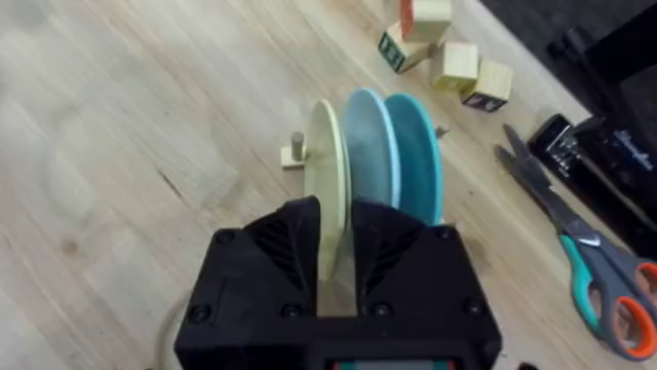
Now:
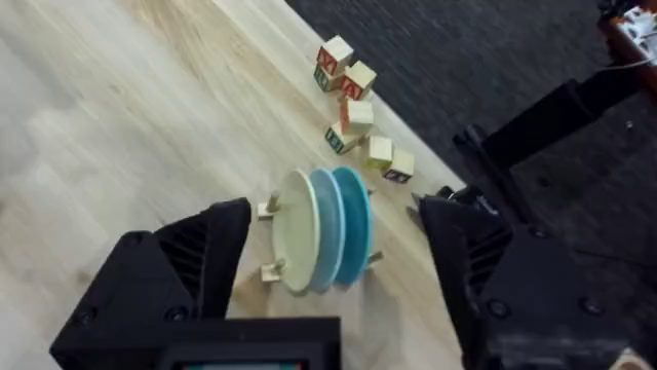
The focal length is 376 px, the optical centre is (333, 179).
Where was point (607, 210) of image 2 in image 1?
out of view
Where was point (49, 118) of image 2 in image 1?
[14, 41]
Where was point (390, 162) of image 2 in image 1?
[475, 82]
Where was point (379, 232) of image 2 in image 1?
[453, 186]
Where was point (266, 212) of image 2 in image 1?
[292, 160]
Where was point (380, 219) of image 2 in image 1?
[456, 167]
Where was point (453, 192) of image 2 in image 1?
[569, 124]
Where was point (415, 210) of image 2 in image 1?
[508, 151]
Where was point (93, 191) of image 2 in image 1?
[75, 136]
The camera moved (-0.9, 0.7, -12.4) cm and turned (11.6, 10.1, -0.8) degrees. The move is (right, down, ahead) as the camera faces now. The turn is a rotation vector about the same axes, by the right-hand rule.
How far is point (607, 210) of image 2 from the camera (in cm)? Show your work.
Match in image 1: out of view, so can't triangulate
Depth by eye ≈ 172.2 cm
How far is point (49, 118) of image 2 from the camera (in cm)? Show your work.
Match in image 1: (14, 41)
Lens distortion: small
Corrected for the turn = (14, 41) rotated by (-11.6, -10.1, 0.8) degrees = (-94, 100)
Shift in x = -94 − 49 = -143 px
Pixels from centre = -94 − 333 = -427 px
Depth = (focal length × move right − pixels from centre × move ahead) / shift = (376 × (-0.9) − (-427) × (-12.4)) / (-143) = (-338.4 − 5294.8) / (-143) = -5633.2 / (-143) = 39.4 cm
